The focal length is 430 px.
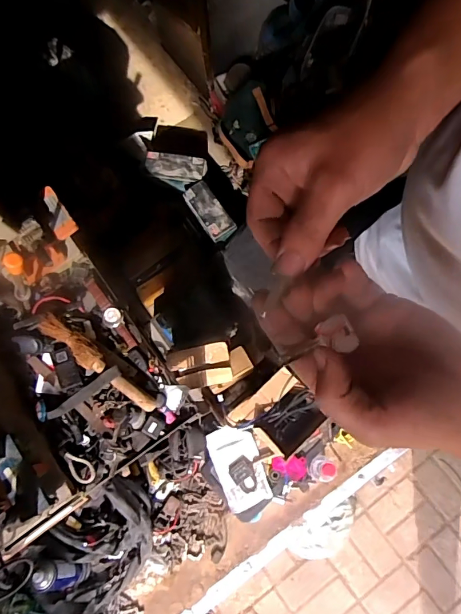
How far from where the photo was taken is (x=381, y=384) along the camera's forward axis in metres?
0.24

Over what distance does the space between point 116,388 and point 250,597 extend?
1088 mm

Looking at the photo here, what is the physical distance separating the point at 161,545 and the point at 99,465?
588 mm

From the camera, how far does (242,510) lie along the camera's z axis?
0.97 m

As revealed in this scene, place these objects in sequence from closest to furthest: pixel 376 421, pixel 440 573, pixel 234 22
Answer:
pixel 376 421, pixel 234 22, pixel 440 573

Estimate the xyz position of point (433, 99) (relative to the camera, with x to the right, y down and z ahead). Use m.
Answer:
(0.112, -0.115, 0.239)

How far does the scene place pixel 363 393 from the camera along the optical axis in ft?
0.77

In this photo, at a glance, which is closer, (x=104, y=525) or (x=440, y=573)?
(x=104, y=525)

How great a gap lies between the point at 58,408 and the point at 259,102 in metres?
1.00

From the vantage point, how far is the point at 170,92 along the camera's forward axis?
59.33 inches

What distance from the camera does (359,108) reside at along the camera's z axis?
0.23 m

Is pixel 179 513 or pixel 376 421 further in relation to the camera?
pixel 179 513

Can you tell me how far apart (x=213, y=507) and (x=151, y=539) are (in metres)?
0.18

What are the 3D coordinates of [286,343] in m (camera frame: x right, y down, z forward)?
(0.034, 0.022, 0.258)

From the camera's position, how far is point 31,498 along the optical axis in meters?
0.65

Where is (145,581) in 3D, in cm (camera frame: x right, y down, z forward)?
(-22.9, 74.0, 116.4)

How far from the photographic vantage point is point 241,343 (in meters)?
1.05

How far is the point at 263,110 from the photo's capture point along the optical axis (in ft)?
4.22

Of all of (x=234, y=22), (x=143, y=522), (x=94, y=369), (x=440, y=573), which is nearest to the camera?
(x=94, y=369)

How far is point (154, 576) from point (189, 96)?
59.41 inches

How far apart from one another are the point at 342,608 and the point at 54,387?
4.197 ft

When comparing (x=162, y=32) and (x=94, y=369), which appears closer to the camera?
(x=94, y=369)

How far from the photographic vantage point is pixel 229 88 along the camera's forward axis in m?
1.33
